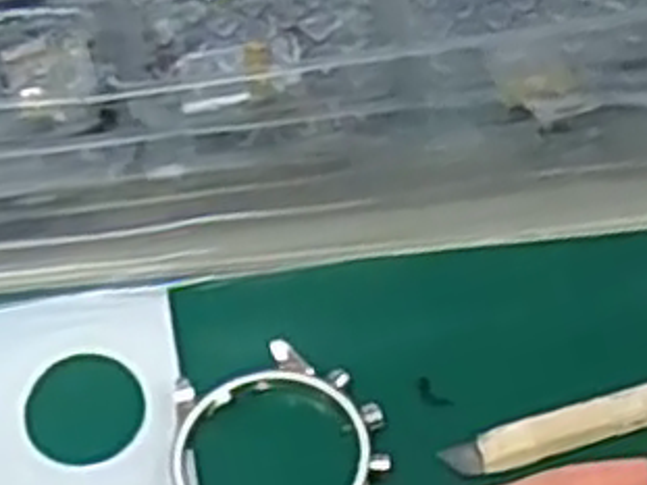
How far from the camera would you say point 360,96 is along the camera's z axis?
33.7cm

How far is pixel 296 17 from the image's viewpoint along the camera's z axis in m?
0.349

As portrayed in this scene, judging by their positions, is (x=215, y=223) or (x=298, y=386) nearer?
(x=298, y=386)

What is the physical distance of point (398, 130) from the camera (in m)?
0.341

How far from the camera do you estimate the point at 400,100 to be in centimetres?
33.8

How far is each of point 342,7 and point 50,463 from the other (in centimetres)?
13.9

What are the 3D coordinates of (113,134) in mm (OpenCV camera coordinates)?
(-49, -25, 313)

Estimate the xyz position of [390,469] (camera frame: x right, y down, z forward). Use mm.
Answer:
(15, 52, 296)

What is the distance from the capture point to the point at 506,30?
338 millimetres

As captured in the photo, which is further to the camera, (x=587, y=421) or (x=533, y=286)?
(x=533, y=286)

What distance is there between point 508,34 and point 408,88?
1.16 inches

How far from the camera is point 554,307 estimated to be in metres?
0.340

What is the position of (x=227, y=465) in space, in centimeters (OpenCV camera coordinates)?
(-2.2, 5.2, 30.3)

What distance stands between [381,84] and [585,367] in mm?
89

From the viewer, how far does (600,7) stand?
33.9 cm

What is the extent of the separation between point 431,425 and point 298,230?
71mm

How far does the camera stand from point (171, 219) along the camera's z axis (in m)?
0.345

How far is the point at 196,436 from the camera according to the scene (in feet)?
1.009

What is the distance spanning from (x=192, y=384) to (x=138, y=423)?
16 millimetres

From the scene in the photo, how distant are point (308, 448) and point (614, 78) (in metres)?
0.126

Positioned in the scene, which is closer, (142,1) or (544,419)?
(544,419)
